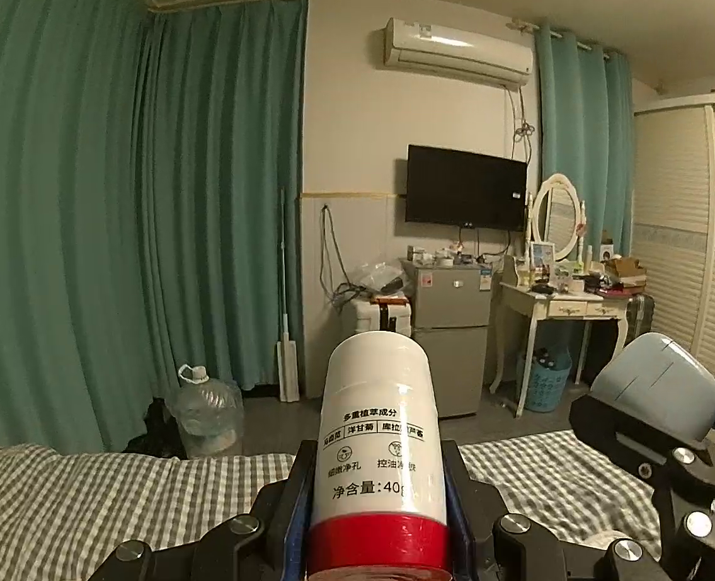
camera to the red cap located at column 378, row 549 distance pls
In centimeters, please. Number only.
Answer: 6.7
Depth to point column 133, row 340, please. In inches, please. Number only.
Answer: 69.8
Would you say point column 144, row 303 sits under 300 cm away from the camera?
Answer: Yes.
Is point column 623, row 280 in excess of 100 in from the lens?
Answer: No.
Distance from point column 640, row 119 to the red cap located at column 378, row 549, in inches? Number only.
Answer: 121.3
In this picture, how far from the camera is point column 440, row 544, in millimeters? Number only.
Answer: 70
